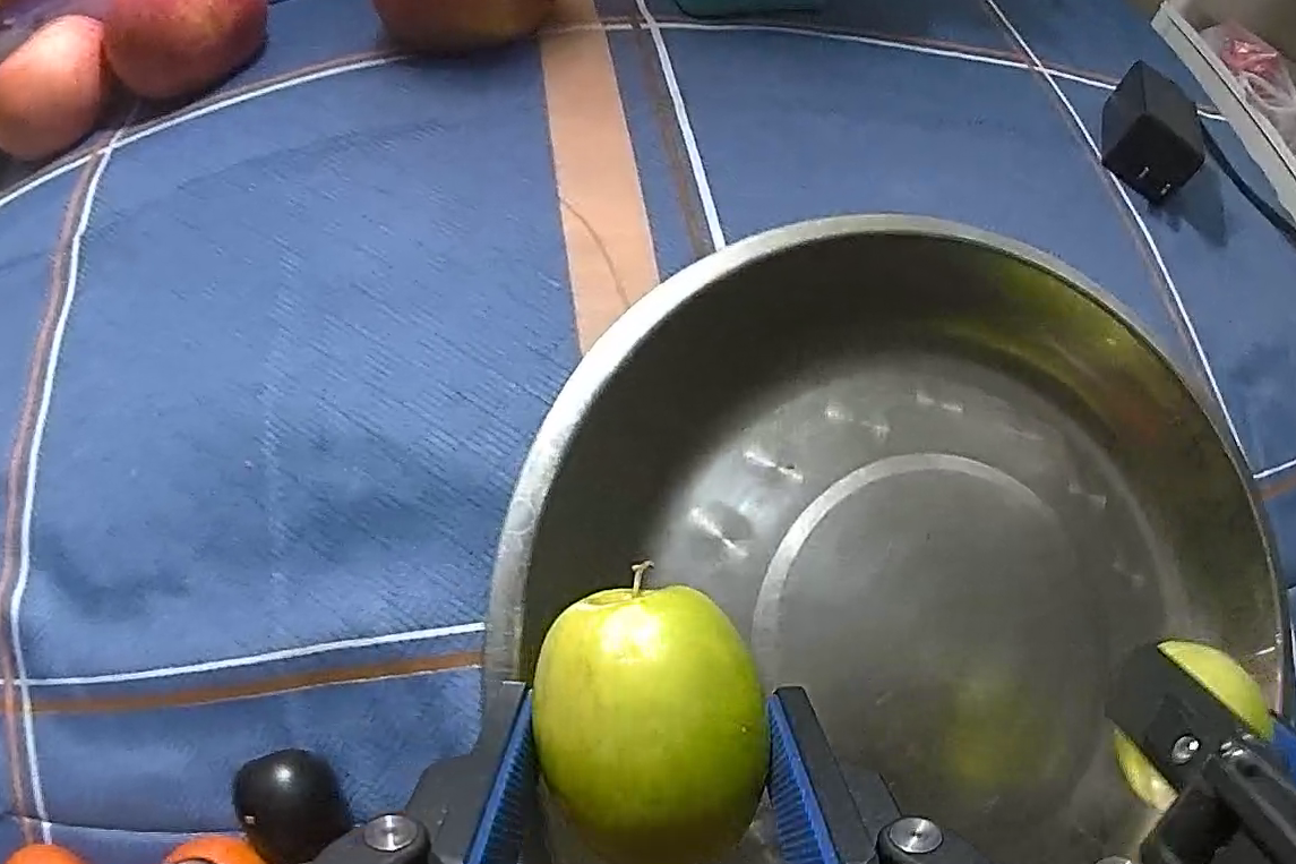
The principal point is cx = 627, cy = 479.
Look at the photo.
Output the position of the green apple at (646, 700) relative to the camera: x, y, z in centimeters, axes x right, y down, z forward. -> 0.1, 2.6, 9.7
